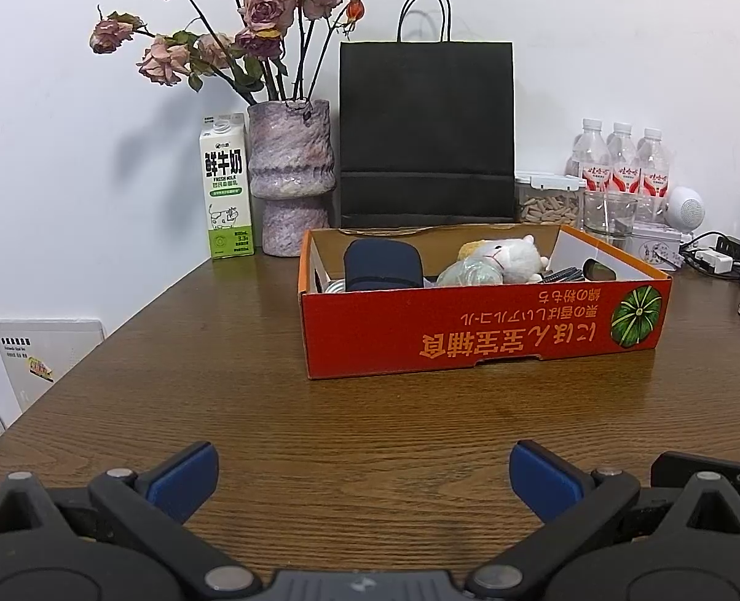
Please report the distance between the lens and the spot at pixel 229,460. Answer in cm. ~25.8 cm
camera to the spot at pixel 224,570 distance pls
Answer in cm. ~5.8 cm
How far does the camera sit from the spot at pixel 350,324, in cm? ~33.0 cm
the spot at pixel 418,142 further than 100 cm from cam No
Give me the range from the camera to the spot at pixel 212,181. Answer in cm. ~67.7 cm
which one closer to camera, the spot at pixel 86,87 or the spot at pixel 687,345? The spot at pixel 687,345
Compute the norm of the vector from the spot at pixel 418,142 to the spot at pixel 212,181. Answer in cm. ~32.1 cm
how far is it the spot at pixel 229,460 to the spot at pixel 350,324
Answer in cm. ~12.9 cm
